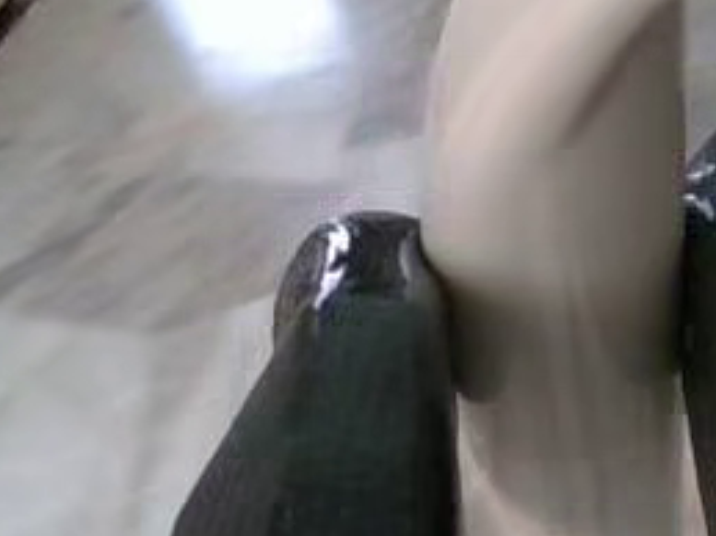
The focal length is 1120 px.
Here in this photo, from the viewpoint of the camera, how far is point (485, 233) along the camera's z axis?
0.083m

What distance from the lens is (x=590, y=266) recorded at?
8.2cm

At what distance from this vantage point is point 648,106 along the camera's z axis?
0.076m

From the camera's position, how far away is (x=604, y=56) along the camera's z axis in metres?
0.070

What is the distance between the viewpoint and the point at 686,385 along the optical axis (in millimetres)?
88

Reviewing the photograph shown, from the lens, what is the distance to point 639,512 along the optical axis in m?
0.106

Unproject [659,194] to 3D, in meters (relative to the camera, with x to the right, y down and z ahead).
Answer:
(0.022, -0.005, 0.080)

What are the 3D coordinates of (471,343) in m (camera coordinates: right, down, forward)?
(0.010, 0.006, 0.094)

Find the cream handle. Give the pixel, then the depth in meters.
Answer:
(570, 255), 0.081 meters

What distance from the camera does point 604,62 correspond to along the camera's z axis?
0.071 m

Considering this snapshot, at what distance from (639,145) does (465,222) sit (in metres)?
0.014

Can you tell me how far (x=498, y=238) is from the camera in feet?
0.271
